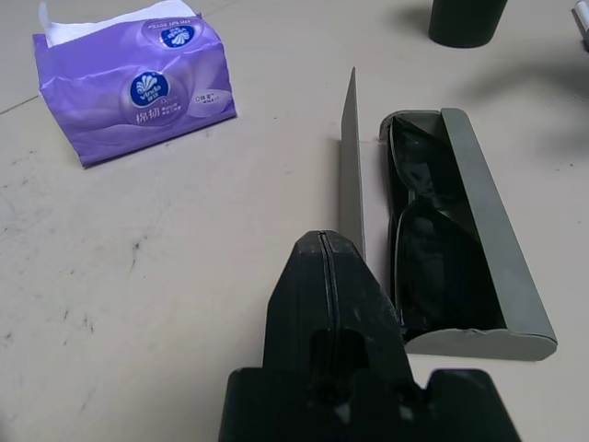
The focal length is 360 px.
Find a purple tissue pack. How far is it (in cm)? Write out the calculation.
Location: (125, 87)
Endpoints: (46, 103), (227, 69)
Size in pixels = √((227 − 46)² + (103 − 69)²) = 184 px
Physical size ≈ 11.5 cm
Distance = focal length × physical size / size in pixels = 360 × 11.5 / 184 = 22.5 cm
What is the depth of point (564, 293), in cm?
16.8
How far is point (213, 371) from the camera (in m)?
0.156
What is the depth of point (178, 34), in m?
0.240
